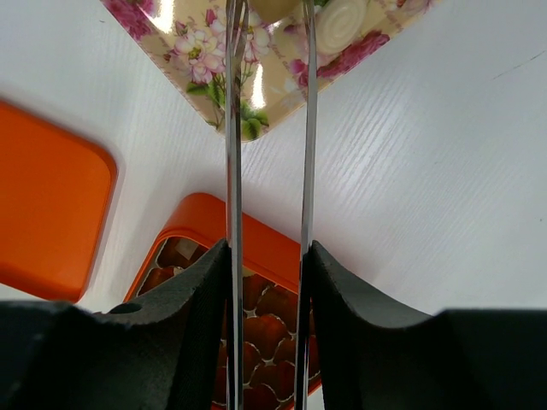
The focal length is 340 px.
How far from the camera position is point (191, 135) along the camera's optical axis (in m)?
0.251

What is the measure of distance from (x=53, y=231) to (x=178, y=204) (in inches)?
4.99

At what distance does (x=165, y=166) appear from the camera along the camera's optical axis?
265mm

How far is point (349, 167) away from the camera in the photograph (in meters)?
0.253

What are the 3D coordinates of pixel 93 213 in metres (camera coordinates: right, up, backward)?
(-0.159, -0.008, -0.291)

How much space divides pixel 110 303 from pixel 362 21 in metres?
0.342

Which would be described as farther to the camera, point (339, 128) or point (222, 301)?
point (339, 128)

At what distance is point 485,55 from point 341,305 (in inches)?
8.43

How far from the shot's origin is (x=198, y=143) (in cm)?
25.3

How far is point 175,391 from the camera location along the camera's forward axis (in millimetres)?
67

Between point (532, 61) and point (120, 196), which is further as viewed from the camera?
point (120, 196)

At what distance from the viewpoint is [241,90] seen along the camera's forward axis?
0.229m

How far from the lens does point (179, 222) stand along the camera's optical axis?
0.764 feet

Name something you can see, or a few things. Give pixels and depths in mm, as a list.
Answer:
- floral tray [191, 38]: 216 mm

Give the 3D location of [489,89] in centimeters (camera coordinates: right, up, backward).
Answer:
(14.3, 7.7, -22.0)

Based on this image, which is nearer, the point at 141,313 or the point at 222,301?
the point at 141,313

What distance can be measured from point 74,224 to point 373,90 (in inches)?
10.75

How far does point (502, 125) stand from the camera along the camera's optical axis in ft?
0.757
